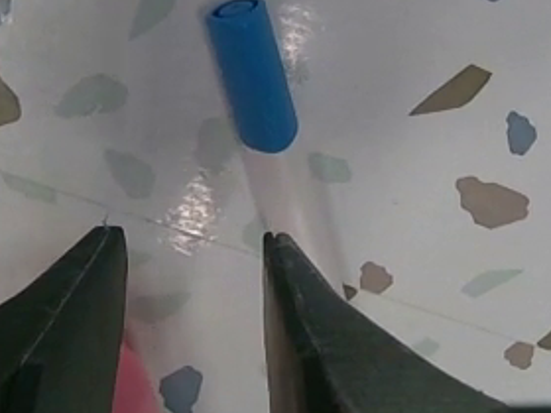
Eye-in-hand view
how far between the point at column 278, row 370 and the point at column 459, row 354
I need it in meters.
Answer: 0.116 m.
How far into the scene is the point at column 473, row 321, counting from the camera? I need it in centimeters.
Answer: 20.7 cm.
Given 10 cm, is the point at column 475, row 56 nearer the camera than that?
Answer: No.
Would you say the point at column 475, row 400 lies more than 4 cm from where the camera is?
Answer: Yes.
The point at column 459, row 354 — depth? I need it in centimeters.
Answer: 21.4 cm.
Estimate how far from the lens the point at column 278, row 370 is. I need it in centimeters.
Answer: 11.0 cm.
